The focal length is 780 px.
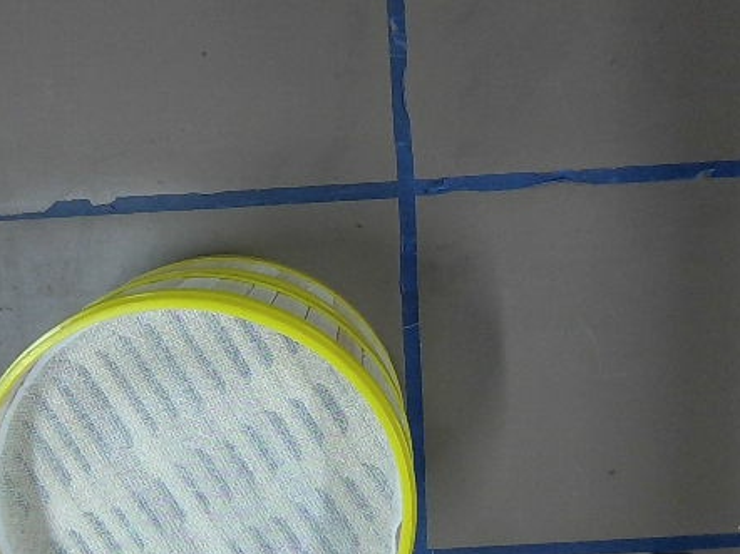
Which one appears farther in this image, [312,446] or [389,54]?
[389,54]

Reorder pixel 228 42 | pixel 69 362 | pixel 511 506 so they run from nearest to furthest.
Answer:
pixel 69 362, pixel 228 42, pixel 511 506

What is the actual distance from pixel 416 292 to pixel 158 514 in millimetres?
194

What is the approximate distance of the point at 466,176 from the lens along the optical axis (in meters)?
0.463

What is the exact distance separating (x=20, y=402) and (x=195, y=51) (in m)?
0.216

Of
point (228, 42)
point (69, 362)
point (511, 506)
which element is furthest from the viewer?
point (511, 506)

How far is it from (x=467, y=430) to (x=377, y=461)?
0.111 meters

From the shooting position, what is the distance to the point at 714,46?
0.454 m

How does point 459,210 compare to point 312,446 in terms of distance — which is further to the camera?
point 459,210

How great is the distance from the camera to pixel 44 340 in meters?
0.349

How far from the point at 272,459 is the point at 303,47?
232 mm

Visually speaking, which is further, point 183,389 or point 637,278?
point 637,278

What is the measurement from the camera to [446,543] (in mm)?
500

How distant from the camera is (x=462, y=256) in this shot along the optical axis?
0.471 metres

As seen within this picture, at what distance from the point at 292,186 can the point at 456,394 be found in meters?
0.163

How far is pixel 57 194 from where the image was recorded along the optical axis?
0.460 metres

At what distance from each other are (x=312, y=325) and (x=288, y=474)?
0.087m

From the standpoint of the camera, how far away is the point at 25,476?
39.4cm

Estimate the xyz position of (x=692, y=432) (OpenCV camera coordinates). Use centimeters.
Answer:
(20.2, 9.8, 49.1)

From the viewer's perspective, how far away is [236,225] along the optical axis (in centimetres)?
46.5

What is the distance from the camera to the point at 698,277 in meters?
0.475

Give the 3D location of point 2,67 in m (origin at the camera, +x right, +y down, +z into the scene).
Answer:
(-0.213, -0.121, 0.448)

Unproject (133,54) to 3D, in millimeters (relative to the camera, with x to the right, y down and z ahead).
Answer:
(-136, -128, 448)
